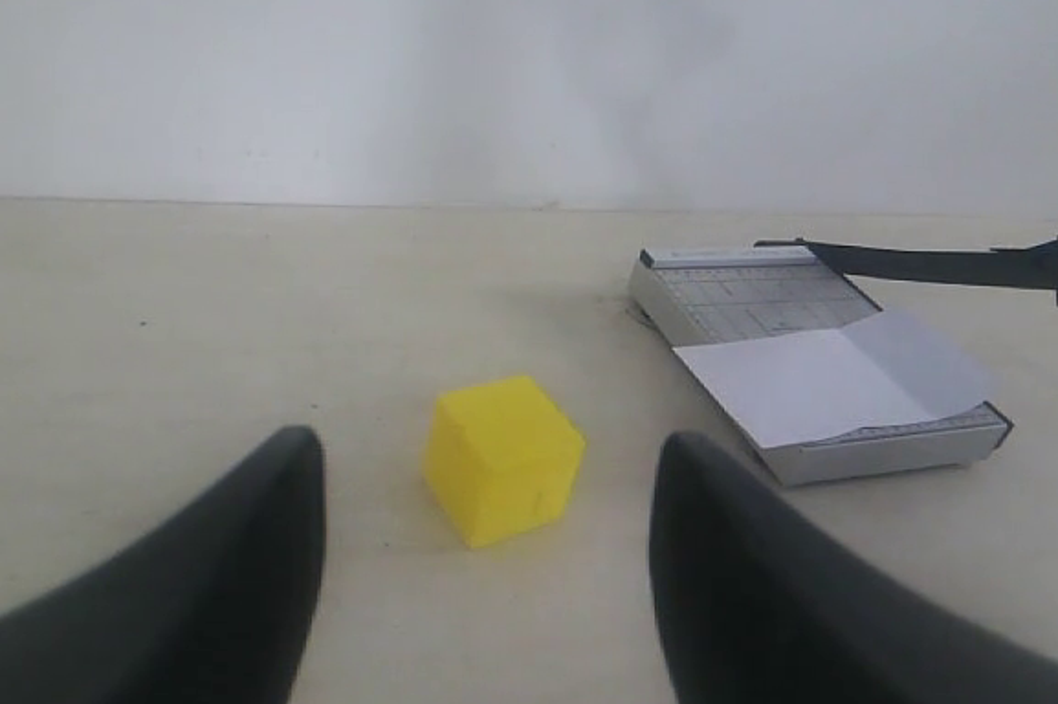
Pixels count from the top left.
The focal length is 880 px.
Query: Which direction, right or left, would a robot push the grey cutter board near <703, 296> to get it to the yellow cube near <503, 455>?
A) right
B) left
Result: B)
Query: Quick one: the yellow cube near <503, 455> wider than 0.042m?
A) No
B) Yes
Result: B)
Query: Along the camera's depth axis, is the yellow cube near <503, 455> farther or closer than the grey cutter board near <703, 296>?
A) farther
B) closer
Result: B)
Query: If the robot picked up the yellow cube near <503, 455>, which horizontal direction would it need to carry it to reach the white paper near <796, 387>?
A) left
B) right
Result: B)
